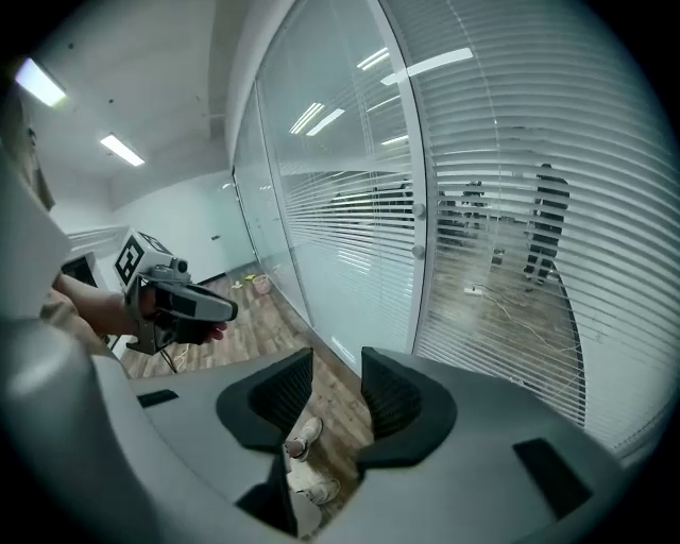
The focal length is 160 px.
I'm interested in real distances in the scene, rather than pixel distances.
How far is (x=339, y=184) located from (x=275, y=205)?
0.956 meters

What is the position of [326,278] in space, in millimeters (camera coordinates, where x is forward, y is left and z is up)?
(1084, 73, -83)

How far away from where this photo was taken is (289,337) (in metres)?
1.727

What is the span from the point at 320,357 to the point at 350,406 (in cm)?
55.4

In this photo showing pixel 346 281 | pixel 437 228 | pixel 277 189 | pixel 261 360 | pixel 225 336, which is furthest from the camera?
pixel 225 336

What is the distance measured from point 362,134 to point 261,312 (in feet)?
7.789

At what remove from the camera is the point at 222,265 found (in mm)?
3456

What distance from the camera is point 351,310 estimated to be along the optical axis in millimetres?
976

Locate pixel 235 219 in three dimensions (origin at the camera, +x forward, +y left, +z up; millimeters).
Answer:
(3467, 2504, 1161)

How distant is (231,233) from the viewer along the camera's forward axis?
3.461 meters

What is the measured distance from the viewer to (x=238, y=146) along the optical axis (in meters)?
1.976

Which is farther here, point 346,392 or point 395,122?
point 346,392

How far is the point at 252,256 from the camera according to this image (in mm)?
3911

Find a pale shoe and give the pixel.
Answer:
[304,436]

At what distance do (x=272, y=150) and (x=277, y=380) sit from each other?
1521 mm

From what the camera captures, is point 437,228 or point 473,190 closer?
point 473,190

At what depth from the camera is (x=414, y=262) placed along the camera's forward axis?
0.520 meters

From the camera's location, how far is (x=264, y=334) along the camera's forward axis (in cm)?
178.9
